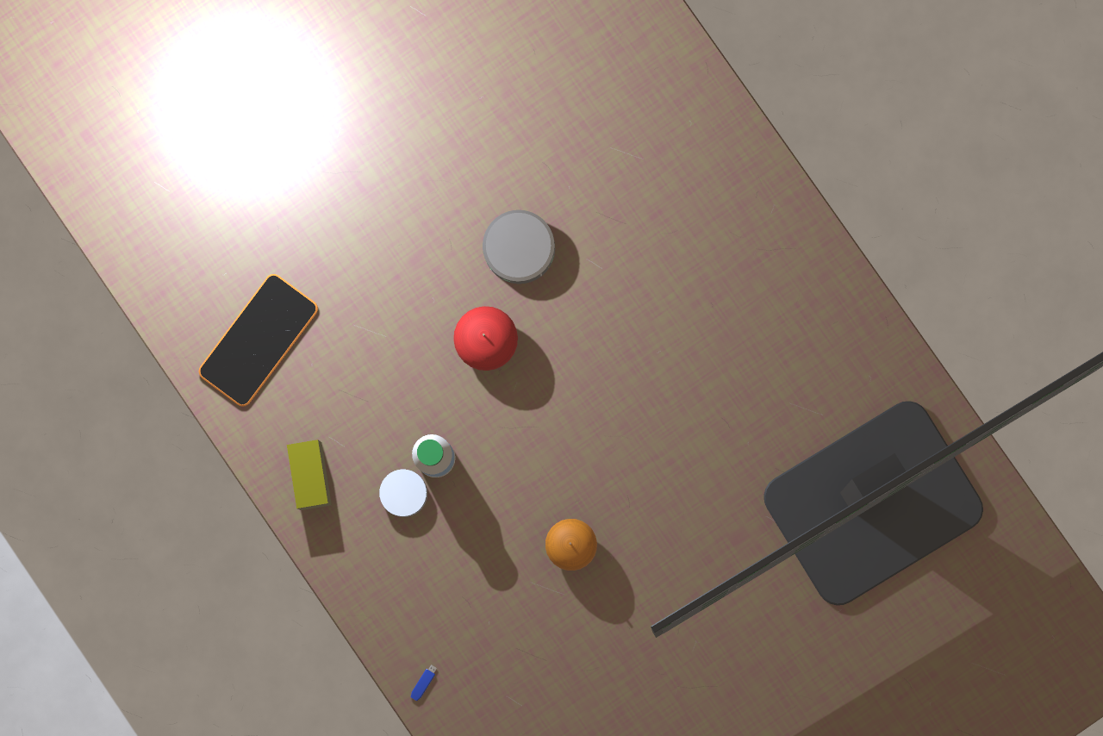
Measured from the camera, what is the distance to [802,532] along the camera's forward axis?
13.242 feet

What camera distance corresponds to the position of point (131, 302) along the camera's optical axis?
4099 millimetres

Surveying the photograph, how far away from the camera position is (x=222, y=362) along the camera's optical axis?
13.386ft

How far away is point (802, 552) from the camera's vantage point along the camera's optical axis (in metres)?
4.034

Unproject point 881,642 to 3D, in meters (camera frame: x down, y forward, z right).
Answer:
(0.322, 4.031, 0.388)

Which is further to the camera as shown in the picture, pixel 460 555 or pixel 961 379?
pixel 961 379

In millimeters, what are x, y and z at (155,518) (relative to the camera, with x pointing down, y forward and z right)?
(208, 4748, -547)

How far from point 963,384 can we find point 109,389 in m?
1.181

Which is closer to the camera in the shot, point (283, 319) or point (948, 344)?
point (283, 319)

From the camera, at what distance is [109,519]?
4750mm

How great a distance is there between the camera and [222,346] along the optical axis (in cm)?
408.2

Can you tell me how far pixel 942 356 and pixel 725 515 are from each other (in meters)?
0.781

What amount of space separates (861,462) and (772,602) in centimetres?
19.5

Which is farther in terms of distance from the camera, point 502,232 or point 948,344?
point 948,344

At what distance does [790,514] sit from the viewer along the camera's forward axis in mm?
4039

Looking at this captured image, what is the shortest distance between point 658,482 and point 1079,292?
0.935 m

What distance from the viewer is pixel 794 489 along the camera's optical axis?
4041 mm
